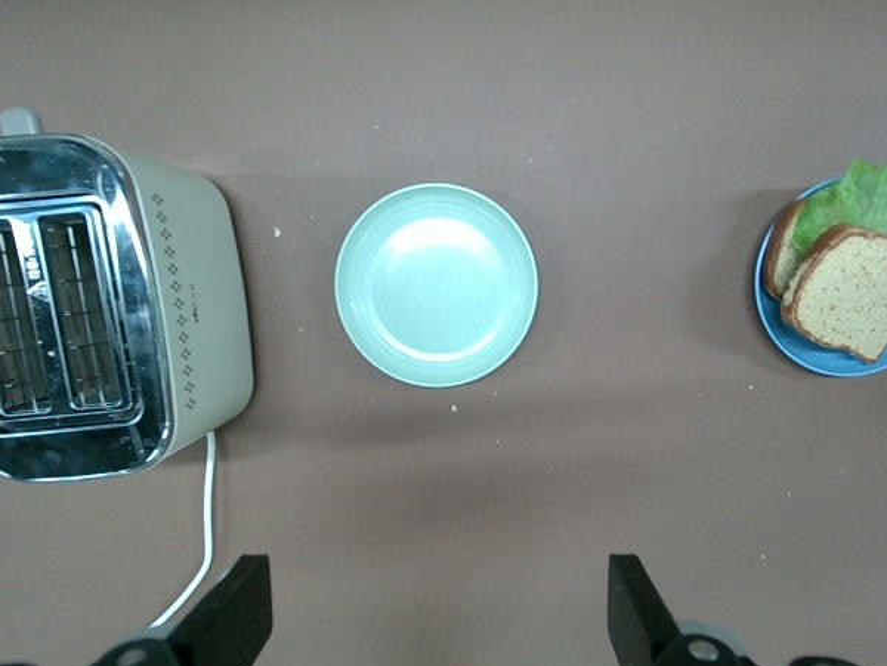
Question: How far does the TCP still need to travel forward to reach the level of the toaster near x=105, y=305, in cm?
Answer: Estimated 25.0 cm.

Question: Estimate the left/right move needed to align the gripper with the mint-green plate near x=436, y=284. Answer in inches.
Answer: Best guess: 1.2 in to the left.

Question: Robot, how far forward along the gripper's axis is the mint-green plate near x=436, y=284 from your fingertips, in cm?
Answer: Roughly 42.5 cm ahead of the tips.

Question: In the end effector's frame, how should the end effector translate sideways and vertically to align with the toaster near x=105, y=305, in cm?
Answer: Move 25.7 cm to the left and 7.2 cm up.

